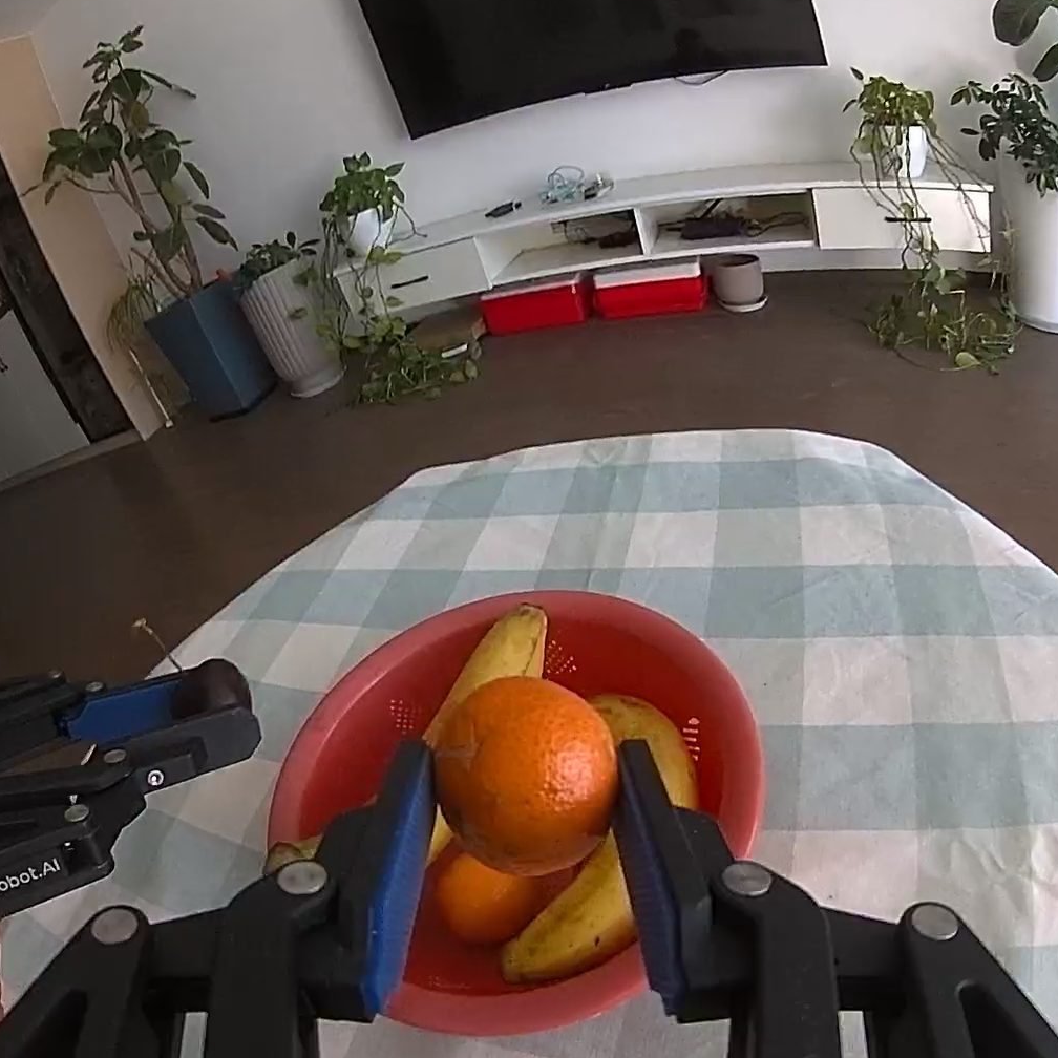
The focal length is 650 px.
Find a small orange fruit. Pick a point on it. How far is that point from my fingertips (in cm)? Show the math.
Where the fingertips would meet: at (525, 773), depth ≈ 12.9 cm
Small orange fruit: at (526, 759), depth ≈ 10.2 cm
Ahead = object depth − fingertip depth = 10.2 − 12.9 = -2.7 cm
Right of the fingertips ≈ 0.0 cm
Down from the fingertips ≈ -1.0 cm
Total distance = √(ahead² + right² + down²) = √((-2.7)² + 0.0² + (-1.0)²) = 2.9 cm
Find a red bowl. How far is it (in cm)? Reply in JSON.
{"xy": [601, 641], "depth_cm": 28.5}
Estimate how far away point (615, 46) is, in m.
1.37
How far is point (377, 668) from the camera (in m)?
0.30
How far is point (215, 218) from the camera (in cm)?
192.2
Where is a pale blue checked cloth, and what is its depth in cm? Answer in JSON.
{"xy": [969, 740], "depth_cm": 23.2}
